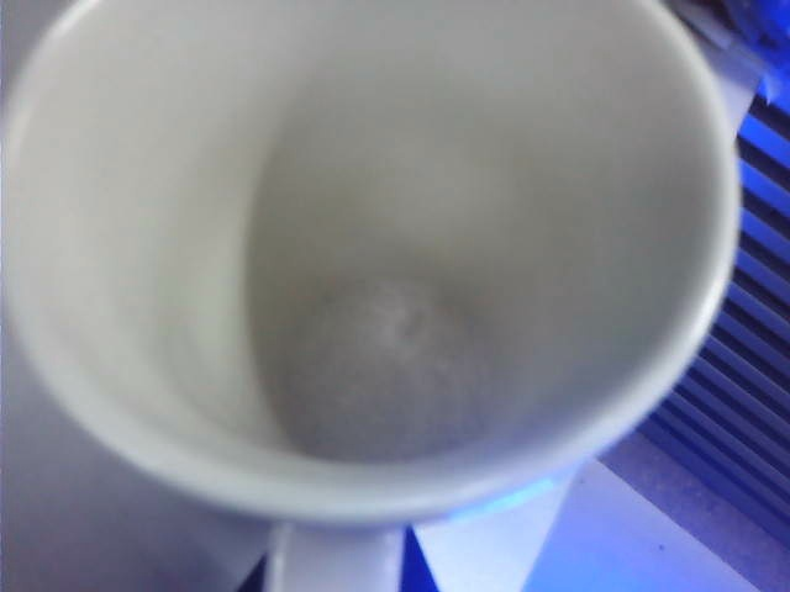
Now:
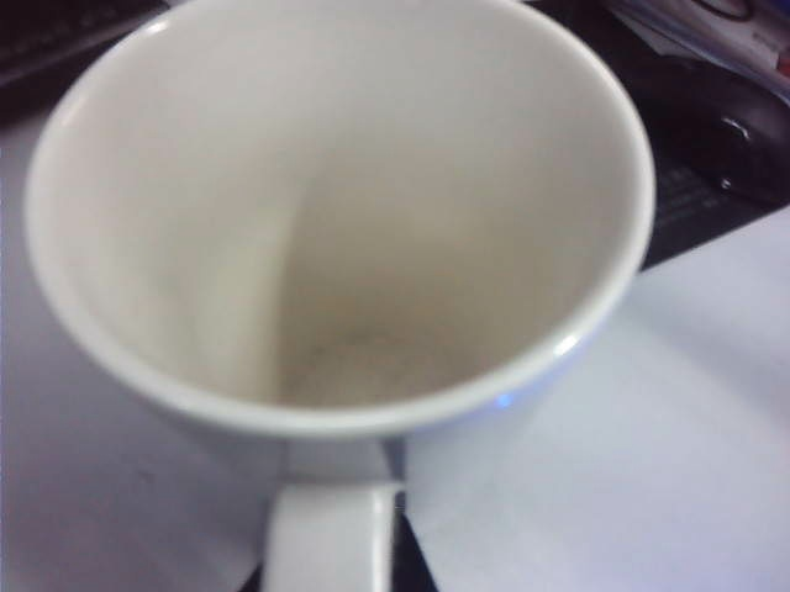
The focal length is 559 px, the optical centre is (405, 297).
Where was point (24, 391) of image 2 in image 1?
out of view
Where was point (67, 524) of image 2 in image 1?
out of view
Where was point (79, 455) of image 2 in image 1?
out of view
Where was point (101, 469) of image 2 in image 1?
out of view
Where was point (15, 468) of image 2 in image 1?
out of view
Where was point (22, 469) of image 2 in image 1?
out of view
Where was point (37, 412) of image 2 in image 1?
out of view
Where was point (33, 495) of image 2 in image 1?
out of view
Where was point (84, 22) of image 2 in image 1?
out of view
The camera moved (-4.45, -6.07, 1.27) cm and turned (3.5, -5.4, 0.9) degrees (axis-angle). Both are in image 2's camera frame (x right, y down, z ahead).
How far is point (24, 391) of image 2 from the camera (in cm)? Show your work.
In image 1: out of view, so can't triangulate
Estimated depth ~ 17.7 cm
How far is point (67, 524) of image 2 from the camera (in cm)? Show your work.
In image 1: out of view, so can't triangulate
Estimated depth ~ 16.0 cm
